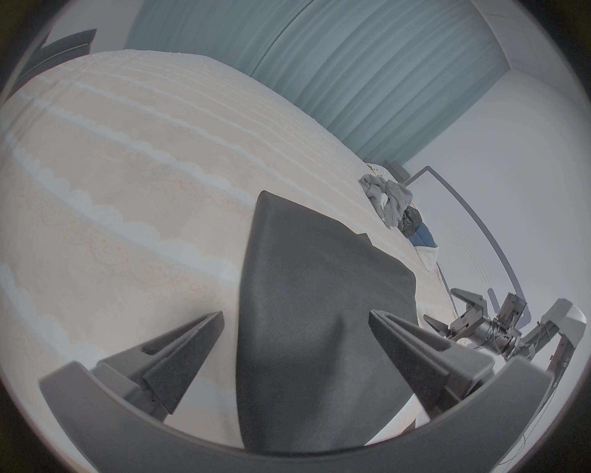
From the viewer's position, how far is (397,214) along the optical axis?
43.4 centimetres

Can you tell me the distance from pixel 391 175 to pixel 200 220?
4.530ft

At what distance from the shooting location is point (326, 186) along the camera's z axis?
0.987 feet

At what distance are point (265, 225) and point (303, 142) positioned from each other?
1.181 feet

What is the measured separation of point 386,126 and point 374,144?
221 millimetres

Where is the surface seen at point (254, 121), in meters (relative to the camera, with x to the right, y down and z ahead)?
(-0.082, -0.237, 0.279)

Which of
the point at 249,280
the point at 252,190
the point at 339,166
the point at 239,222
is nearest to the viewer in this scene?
the point at 249,280

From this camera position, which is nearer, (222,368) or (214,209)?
(222,368)

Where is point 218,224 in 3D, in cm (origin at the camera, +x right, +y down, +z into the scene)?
(-5.9, -1.0, 11.6)

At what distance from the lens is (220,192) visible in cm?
13.3

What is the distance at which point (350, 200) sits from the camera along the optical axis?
34.8cm

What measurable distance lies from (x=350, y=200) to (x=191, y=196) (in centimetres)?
31.7

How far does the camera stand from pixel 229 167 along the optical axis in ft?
0.52

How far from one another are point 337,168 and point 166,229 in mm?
463

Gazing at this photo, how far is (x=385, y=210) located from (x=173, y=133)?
0.52m

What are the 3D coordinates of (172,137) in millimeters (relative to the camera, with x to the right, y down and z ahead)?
(-131, -107, 128)

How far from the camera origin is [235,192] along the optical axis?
14.4 centimetres

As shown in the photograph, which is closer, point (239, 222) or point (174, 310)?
point (174, 310)

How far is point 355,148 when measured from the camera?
142.8 centimetres

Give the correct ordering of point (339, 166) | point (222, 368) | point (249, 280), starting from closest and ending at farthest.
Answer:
point (222, 368) → point (249, 280) → point (339, 166)

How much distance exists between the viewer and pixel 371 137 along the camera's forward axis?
51.72 inches

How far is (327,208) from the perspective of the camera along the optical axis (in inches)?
9.73

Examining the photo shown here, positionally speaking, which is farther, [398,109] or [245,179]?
[398,109]
